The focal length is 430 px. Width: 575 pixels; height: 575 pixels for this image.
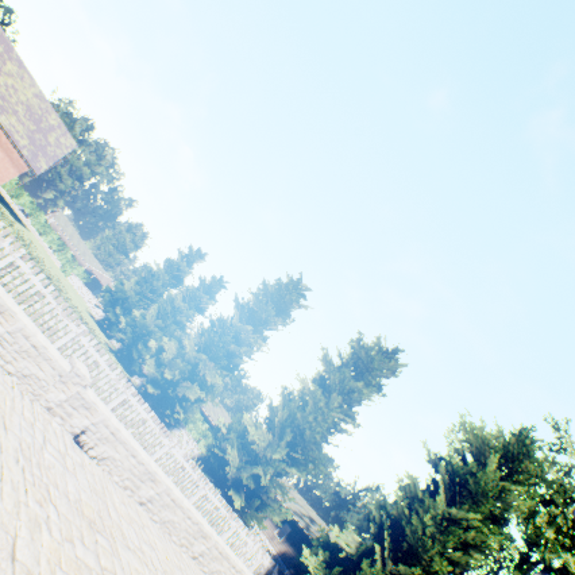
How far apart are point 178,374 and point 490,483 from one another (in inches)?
644

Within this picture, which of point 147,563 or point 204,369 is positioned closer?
point 147,563

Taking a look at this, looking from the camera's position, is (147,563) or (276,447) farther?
(276,447)

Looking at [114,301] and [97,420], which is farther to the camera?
[114,301]

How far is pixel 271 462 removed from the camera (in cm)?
1905

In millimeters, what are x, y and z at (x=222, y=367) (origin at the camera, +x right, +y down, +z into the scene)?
(-4508, 5321, 28314)

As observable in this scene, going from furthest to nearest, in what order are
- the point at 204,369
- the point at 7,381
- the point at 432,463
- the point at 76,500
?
the point at 204,369
the point at 432,463
the point at 7,381
the point at 76,500

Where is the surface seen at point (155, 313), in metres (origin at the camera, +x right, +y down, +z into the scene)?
(-10.66, 2.11, 33.38)

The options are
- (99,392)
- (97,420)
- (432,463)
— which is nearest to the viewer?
(97,420)

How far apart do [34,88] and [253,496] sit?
33953mm

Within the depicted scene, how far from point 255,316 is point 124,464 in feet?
66.2

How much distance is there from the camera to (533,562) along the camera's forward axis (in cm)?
2556

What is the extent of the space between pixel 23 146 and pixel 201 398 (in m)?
22.3

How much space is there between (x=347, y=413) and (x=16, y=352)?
16858mm

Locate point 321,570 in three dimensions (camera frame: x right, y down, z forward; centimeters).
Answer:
(106, 973, 1523)

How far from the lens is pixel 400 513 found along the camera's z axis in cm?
1643

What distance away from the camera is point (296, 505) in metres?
45.9

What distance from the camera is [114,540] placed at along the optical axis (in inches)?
258

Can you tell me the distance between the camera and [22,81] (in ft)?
102

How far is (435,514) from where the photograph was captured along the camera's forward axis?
1653cm

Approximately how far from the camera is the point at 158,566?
7.83 meters

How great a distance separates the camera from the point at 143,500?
930 cm

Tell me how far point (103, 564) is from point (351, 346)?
59.0 feet
